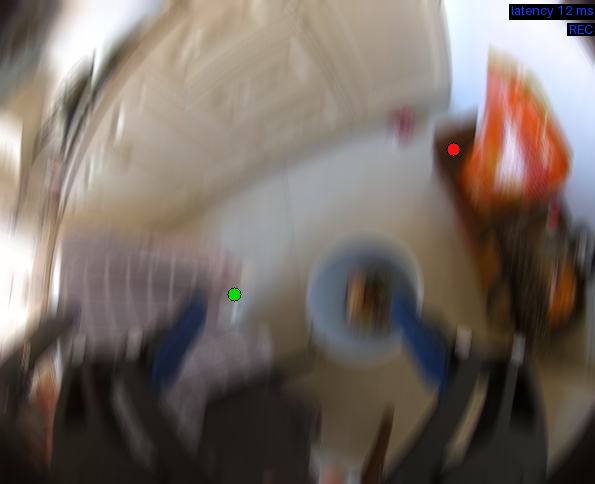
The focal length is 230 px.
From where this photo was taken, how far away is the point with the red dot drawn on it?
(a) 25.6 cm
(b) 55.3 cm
b
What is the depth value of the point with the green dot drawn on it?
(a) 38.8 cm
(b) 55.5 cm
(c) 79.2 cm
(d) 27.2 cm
a
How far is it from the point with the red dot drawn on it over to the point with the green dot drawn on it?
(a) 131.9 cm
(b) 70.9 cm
b
